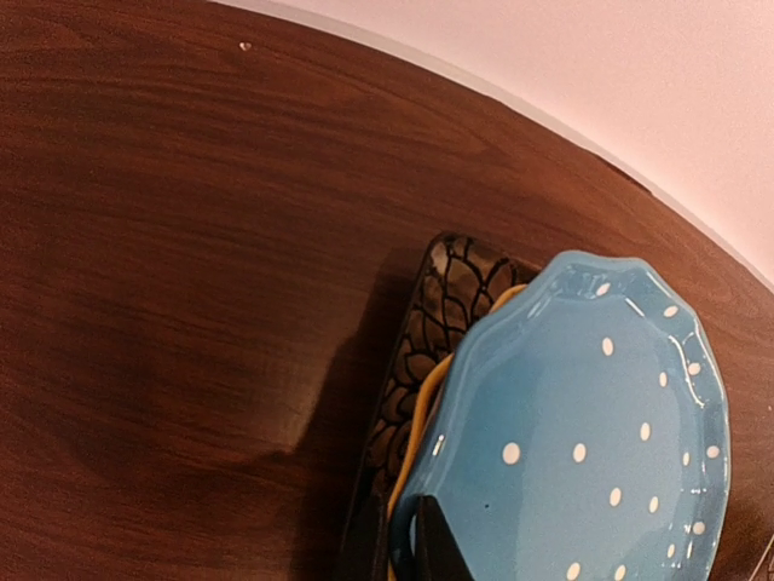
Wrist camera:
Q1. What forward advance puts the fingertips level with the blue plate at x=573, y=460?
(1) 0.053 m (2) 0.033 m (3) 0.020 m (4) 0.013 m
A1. (2)

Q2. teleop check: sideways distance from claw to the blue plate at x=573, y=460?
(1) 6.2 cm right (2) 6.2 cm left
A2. (1)

